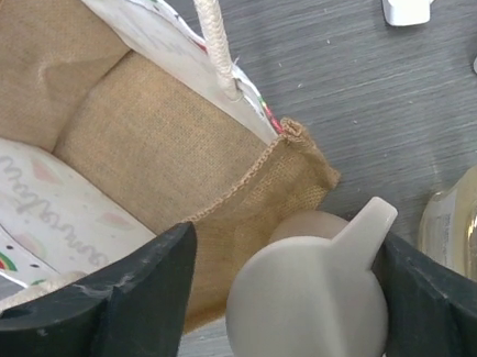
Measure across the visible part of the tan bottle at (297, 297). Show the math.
Physical size ≈ 4.5 cm
Endpoints: (230, 292), (384, 304)
Apparent size = √((384 − 230)² + (304 − 292)²) = 154 px
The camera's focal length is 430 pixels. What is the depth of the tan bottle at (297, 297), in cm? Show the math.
Depth = focal length × physical size / apparent size = 430 × 4.5 / 154 = 12.6 cm
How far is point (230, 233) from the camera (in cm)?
26.1
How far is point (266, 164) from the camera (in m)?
0.19
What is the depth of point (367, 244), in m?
0.12
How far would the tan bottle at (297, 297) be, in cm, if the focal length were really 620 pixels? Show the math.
Depth = focal length × physical size / apparent size = 620 × 4.5 / 154 = 18.1 cm
